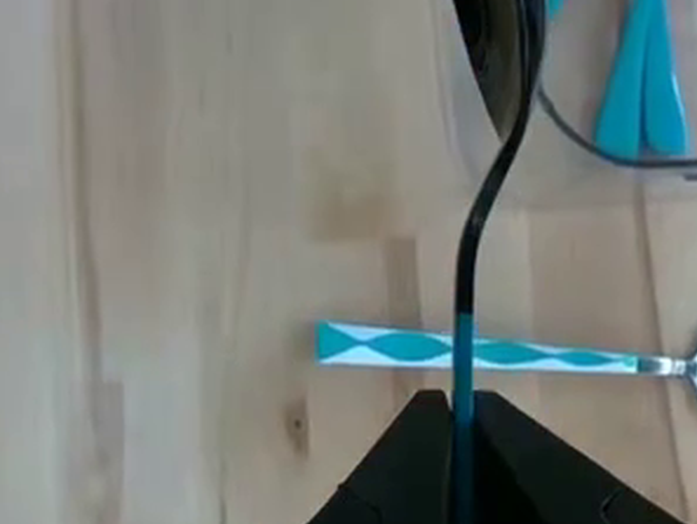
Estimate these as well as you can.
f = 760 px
* **3D dist the light-blue-handled spoon at 566,360 to pixel 306,489:** 106 mm
* **camera-to-light-blue-handled spoon at 566,360 distance:** 274 mm
* **lens-to-pixel 686,177 distance:** 301 mm
